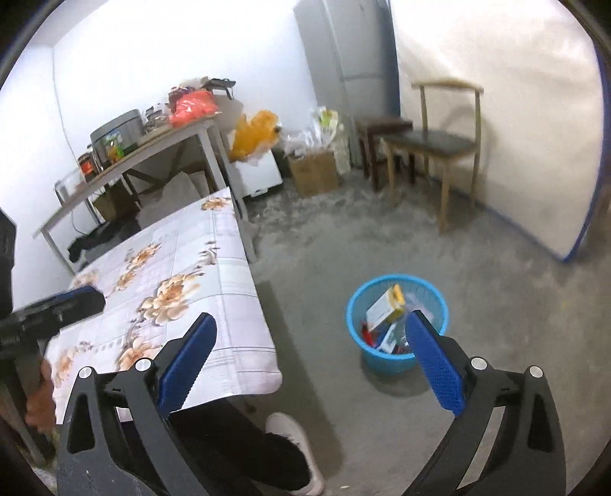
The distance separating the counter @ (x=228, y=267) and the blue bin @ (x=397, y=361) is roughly 40.8 centimetres.
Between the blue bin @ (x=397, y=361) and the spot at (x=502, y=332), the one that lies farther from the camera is the spot at (x=502, y=332).
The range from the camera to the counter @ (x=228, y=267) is 38.5 centimetres.
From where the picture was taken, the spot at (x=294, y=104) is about 191.3 centimetres away.
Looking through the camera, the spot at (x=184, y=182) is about 133.5 centimetres away.
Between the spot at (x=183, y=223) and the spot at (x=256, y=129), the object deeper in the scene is the spot at (x=256, y=129).
